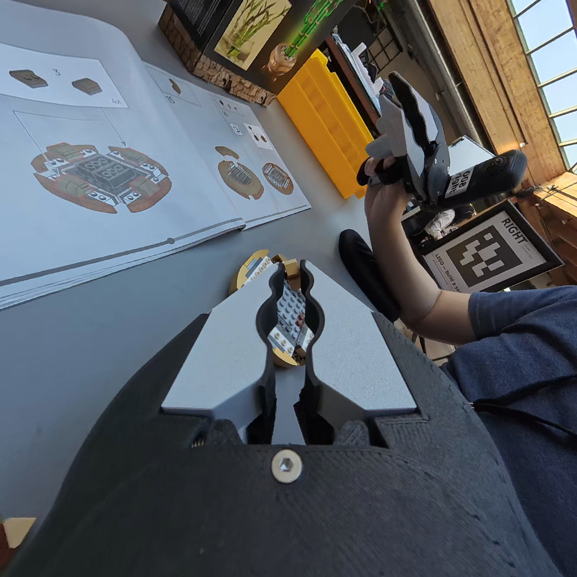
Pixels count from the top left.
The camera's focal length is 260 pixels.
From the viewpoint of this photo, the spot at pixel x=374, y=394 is 6.7 cm away.
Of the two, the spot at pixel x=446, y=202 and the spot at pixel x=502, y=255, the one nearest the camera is the spot at pixel x=446, y=202.
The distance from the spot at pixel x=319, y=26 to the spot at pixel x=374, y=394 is 48.1 cm.
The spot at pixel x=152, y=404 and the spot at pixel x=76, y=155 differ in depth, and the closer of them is the spot at pixel x=152, y=404.
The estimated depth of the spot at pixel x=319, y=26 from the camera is 35.1 cm.
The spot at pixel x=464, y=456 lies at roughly 5.4 cm from the camera.
